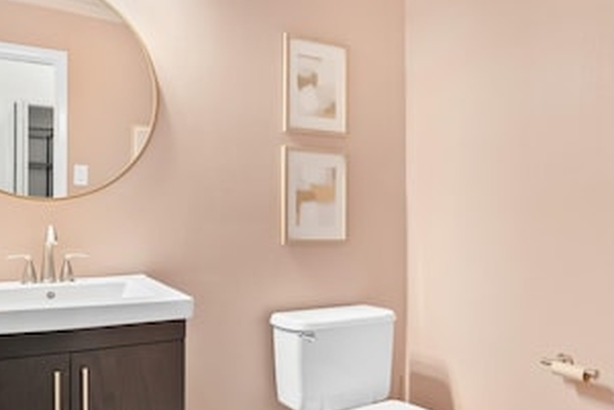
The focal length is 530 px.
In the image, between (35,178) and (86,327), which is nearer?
(86,327)

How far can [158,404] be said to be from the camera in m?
1.38

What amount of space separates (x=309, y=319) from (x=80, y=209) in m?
0.92

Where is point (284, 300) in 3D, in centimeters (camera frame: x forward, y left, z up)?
(217, 10, -40)

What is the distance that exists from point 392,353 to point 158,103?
55.6 inches

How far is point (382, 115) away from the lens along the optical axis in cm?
247

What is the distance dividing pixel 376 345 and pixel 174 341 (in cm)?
95

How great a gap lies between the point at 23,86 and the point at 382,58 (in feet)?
4.96

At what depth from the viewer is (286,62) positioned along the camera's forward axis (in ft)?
7.21

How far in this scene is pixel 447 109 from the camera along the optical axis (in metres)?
2.34

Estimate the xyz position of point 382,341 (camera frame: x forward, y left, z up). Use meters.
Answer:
(2.12, -0.29, -0.54)

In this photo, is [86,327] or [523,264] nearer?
[86,327]

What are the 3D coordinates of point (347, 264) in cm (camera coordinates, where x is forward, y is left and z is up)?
(234, -17, -26)

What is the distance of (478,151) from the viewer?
2.20 meters

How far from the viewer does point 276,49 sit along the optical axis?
2.18 metres

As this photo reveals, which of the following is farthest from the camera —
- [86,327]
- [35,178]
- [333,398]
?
[333,398]

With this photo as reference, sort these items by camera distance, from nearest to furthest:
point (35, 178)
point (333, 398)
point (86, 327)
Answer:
point (86, 327) < point (35, 178) < point (333, 398)

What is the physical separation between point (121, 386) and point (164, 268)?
61 cm

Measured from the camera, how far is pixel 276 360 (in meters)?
2.08

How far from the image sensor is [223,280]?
2023 mm

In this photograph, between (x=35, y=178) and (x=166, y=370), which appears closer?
(x=166, y=370)

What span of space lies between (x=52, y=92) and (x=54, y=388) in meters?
0.99

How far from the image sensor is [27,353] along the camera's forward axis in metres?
1.23
